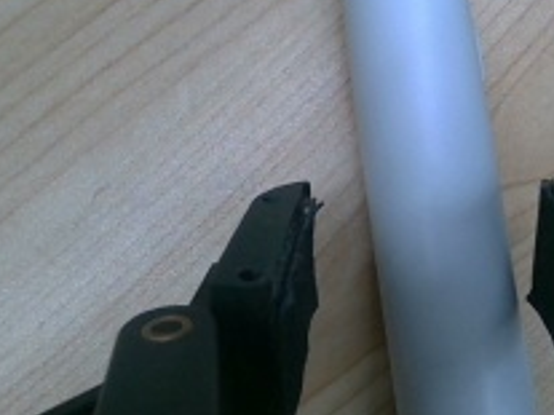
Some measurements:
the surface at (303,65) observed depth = 0.12 m
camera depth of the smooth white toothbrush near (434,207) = 0.09 m
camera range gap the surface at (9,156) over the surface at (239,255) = 0.05 m
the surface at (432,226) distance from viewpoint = 0.09 m
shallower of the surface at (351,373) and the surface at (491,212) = The surface at (491,212)
